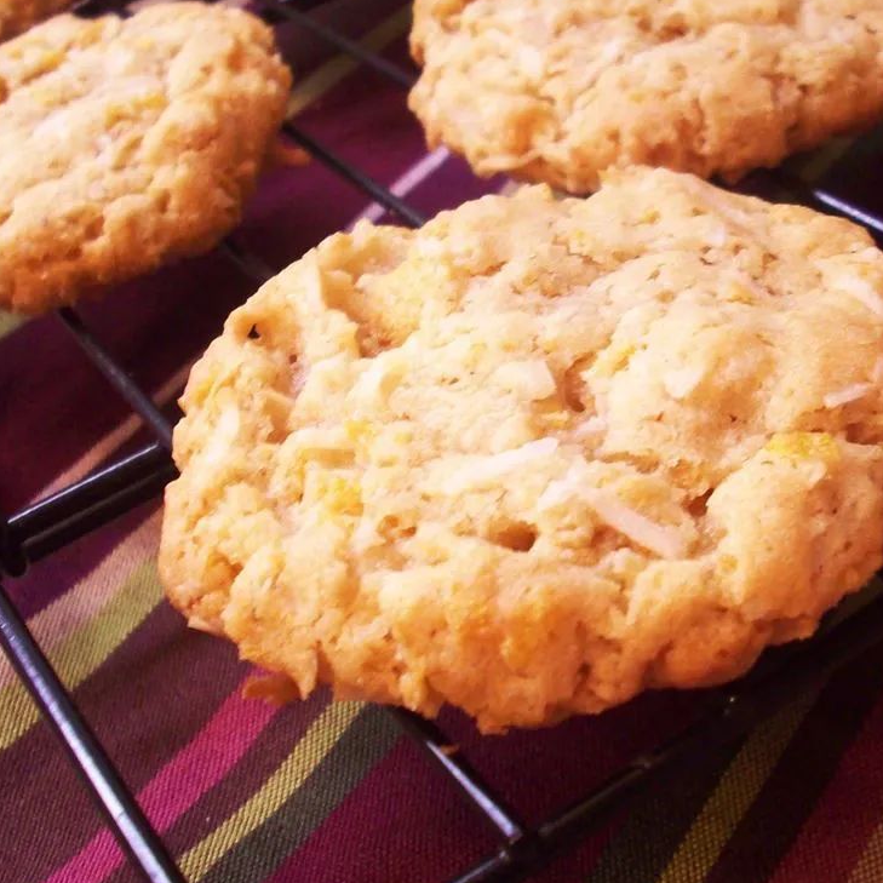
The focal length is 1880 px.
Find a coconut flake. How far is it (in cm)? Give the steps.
Position in the image: (499, 464)
Edge pixels: (445, 485), (556, 441)
Size in the image = √((556 − 445)² + (485 − 441)²) = 119 px
True size ≈ 1.0 cm
Distance from the camera = focal length × true size / size in the image = 1880 × 1.0 / 119 = 15.8 cm
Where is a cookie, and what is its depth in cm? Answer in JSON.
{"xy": [560, 447], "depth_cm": 16.4}
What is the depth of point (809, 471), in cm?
15.8
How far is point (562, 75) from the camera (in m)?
0.217
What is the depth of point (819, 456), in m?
0.159
